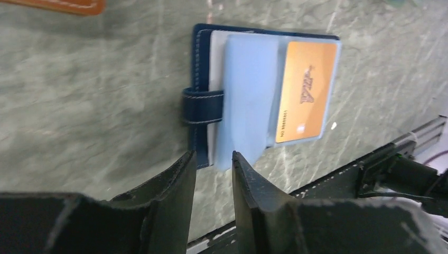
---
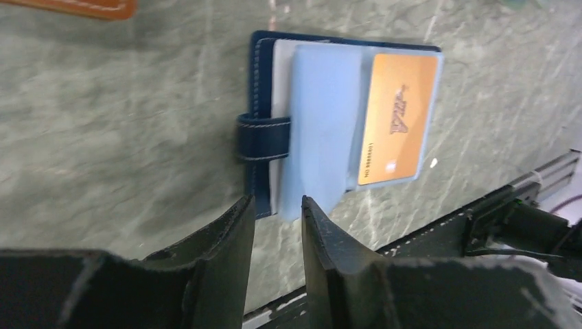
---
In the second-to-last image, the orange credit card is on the right.
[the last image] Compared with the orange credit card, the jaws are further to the left in the image.
